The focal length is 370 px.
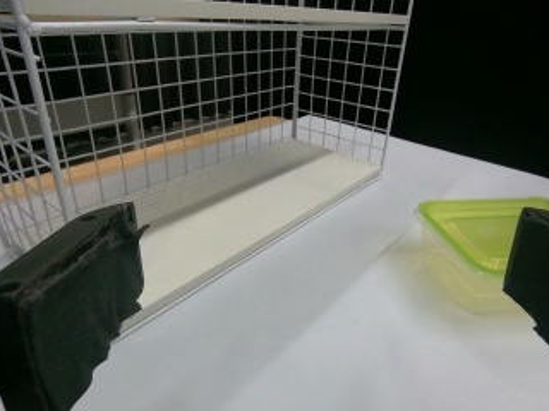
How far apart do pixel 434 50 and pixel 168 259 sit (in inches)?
28.79

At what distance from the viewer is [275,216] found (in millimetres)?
376

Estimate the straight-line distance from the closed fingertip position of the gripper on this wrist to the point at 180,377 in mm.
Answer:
166

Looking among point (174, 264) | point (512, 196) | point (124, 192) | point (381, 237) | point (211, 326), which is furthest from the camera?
point (512, 196)

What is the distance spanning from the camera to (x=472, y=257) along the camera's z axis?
258 millimetres

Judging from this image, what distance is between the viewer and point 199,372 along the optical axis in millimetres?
231

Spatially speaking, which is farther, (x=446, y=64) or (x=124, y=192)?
(x=446, y=64)

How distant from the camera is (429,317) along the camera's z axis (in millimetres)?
278

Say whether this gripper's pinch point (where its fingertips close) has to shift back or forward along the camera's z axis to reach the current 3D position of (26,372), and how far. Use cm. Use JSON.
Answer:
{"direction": "back", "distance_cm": 5.5}

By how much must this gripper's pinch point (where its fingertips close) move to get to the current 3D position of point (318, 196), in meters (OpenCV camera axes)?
(0.036, -0.018, 0.307)

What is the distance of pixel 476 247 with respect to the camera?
273 mm

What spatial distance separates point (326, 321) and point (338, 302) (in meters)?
0.02

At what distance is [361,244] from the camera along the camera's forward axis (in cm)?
36.3

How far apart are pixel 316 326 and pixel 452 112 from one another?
68.9cm

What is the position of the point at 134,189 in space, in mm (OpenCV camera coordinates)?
(-153, -18, 414)

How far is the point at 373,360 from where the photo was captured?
0.24 m

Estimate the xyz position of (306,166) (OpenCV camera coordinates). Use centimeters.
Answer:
(4.2, -5.1, 49.0)

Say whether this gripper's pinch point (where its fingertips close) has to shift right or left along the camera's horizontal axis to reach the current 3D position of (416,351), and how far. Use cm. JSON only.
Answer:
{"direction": "right", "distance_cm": 8.3}

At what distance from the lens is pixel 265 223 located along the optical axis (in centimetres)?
36.4

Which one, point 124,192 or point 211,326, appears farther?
point 124,192

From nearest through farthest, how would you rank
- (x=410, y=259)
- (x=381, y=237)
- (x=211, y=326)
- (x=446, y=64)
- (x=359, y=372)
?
1. (x=359, y=372)
2. (x=211, y=326)
3. (x=410, y=259)
4. (x=381, y=237)
5. (x=446, y=64)

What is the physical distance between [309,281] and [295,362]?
3.20 inches

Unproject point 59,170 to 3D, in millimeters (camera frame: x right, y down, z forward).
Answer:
(-106, -17, 188)

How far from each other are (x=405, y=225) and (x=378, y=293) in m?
0.12

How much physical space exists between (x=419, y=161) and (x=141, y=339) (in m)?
0.47

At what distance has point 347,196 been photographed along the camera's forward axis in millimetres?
447

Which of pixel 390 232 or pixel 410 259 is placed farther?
pixel 390 232
